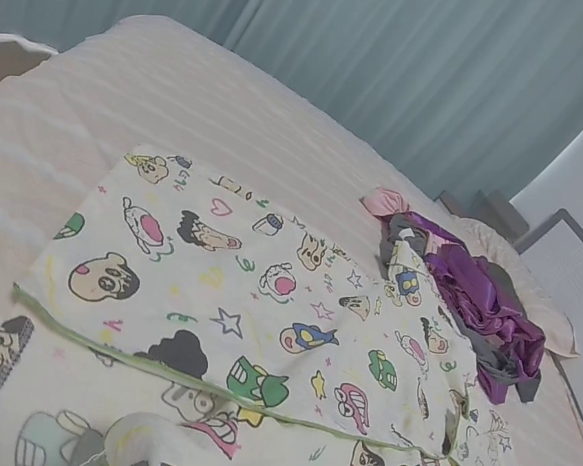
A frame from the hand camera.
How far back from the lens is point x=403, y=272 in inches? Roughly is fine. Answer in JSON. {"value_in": 21}
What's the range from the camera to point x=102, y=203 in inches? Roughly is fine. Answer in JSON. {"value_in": 10}
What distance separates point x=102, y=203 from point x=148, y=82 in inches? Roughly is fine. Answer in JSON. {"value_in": 14}
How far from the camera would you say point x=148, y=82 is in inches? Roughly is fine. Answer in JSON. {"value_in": 20}
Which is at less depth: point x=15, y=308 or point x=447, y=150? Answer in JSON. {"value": "point x=15, y=308"}
